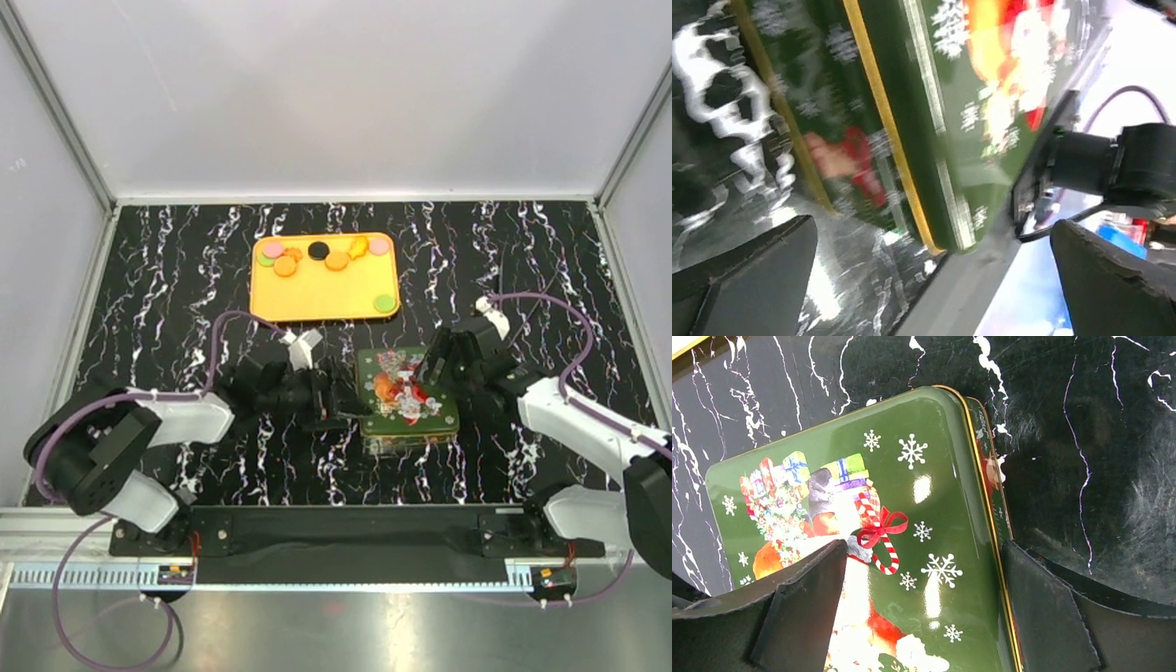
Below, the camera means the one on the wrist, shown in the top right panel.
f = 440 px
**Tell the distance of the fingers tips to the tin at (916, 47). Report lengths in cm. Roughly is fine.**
Around 6 cm, I'd say.

